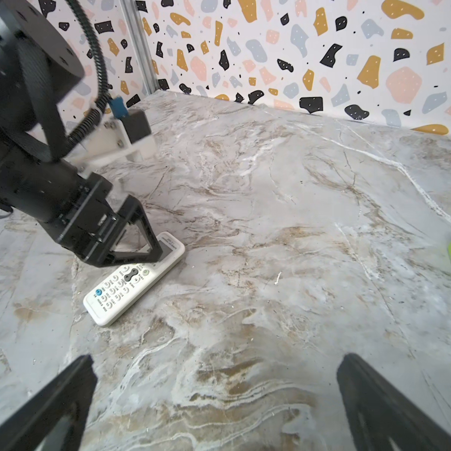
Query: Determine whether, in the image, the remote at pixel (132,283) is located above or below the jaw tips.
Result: above
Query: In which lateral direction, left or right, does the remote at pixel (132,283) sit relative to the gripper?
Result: left
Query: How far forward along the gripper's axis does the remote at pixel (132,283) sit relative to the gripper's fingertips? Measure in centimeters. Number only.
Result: 18.4
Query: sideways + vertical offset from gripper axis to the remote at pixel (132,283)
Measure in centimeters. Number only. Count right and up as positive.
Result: -10.1, -11.3
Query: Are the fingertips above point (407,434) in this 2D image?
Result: yes
